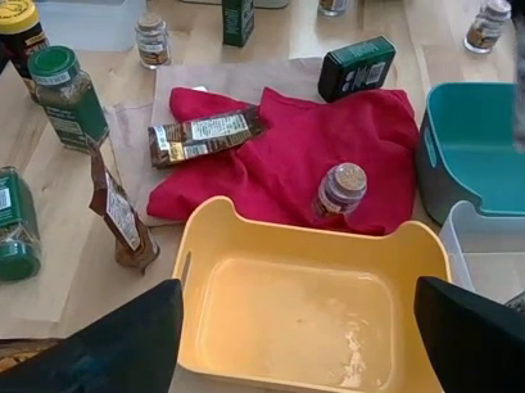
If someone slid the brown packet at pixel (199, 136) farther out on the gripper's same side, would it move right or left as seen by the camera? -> left
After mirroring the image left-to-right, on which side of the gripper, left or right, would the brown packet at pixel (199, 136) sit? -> right
